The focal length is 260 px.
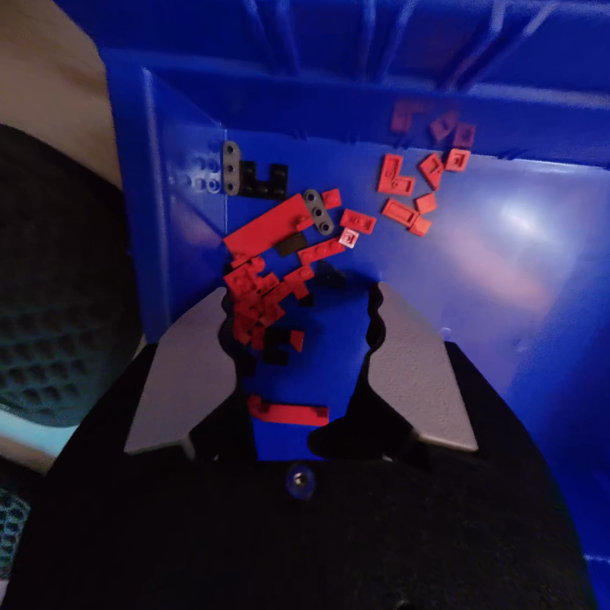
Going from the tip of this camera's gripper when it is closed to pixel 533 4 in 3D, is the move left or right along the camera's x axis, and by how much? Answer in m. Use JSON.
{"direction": "right", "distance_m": 0.041}

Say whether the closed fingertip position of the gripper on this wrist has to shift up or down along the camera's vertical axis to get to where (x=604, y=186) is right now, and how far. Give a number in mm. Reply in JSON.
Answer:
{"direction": "up", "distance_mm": 44}

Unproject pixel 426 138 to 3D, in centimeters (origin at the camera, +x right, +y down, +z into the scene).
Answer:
(5.0, -6.9, 10.6)

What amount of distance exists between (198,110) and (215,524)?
130 mm

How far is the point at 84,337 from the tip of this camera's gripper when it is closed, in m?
0.134

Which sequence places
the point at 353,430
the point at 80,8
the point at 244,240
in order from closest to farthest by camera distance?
the point at 80,8 < the point at 353,430 < the point at 244,240

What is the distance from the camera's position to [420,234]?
0.424 ft

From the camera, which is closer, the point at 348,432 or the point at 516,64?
the point at 516,64

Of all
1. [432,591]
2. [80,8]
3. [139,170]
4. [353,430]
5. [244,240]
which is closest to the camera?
[432,591]

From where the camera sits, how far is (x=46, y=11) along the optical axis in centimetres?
11.1

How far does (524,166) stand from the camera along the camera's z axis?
117 mm

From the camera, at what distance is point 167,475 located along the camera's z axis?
54 millimetres

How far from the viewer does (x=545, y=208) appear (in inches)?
4.83

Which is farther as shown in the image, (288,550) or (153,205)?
(153,205)

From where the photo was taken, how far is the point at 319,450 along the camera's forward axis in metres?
0.128

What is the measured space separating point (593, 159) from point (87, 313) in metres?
0.257

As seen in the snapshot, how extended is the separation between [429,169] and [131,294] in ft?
0.549

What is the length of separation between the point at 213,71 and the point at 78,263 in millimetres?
120

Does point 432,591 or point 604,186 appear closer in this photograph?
point 432,591

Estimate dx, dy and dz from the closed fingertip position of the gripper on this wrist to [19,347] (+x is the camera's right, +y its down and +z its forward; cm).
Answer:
(-17.4, 3.6, 1.3)

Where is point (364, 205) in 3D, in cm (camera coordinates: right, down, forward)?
(3.0, -5.0, 12.9)

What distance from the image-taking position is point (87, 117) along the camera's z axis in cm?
12.5

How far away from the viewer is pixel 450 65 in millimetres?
63

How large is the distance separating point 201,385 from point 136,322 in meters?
0.112

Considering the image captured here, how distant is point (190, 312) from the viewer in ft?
0.342

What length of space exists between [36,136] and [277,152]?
4.83 inches

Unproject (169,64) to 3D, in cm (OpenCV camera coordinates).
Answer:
(-3.9, -7.0, 7.4)
